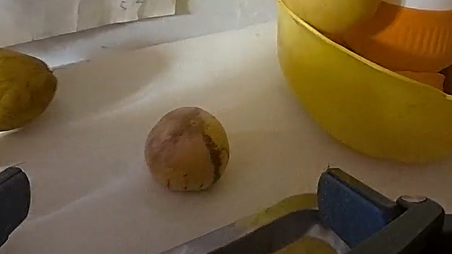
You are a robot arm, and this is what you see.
If I drew a straight line from the yellow bowl near [385, 115] to the small brown fruit near [186, 148], how long would it be, in cm? Tell me briefly.
Somewhere around 10.9 centimetres.
Could a parallel gripper set to 2 centimetres close around the small brown fruit near [186, 148]?
No.
